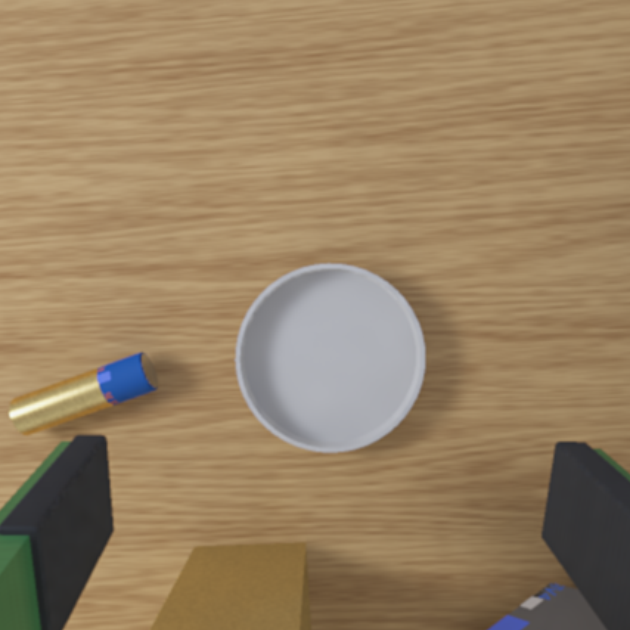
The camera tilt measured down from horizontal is 89°.
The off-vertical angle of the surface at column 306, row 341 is 90°.
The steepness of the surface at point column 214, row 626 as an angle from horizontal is 90°.
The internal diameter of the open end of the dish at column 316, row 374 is 6.1 centimeters.
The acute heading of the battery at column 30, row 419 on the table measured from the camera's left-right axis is 20°.
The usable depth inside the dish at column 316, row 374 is 0.8 centimeters.
